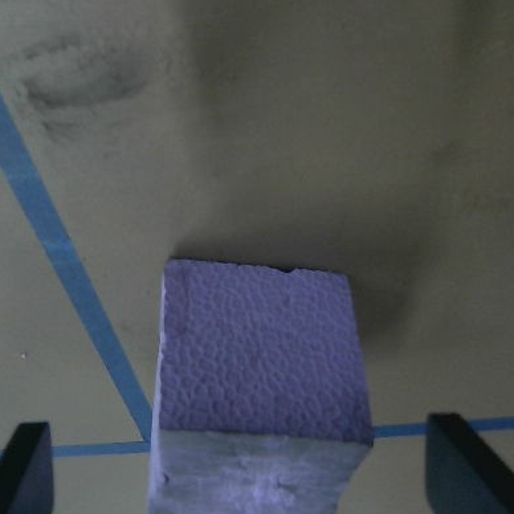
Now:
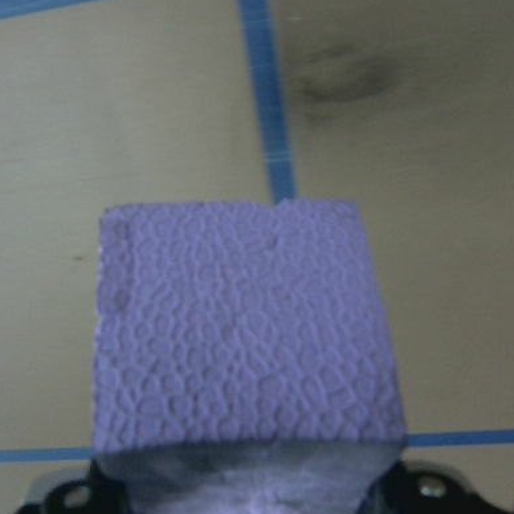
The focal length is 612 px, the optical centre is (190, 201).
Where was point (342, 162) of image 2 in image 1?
[103, 176]
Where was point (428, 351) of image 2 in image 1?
hidden
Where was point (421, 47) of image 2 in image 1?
[169, 35]
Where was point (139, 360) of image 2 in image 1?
moved
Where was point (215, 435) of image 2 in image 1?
moved
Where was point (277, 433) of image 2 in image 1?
moved
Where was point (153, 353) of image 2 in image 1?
moved
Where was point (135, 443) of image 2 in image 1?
moved
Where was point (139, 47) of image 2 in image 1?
out of view
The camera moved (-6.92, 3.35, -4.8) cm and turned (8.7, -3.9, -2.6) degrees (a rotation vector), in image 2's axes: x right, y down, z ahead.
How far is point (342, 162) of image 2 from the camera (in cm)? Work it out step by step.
Same point in image 1: (103, 176)
Lens distortion: small
Corrected for the turn = (103, 176) rotated by (-8.7, 3.9, 2.6) degrees = (144, 266)
Disparity in x = 144 - 342 = -198 px
Pixels from centre = 144 - 190 = -46 px
Depth = (focal length * move right - pixels from centre * move ahead) / disparity = (612 * (-6.92) - (-46) * (-4.8)) / (-198) = (-4235.04 - 220.8) / (-198) = -4455.84 / (-198) = 22.5 cm
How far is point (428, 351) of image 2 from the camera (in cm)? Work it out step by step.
Same point in image 1: hidden, so can't triangulate
Depth: about 27.1 cm
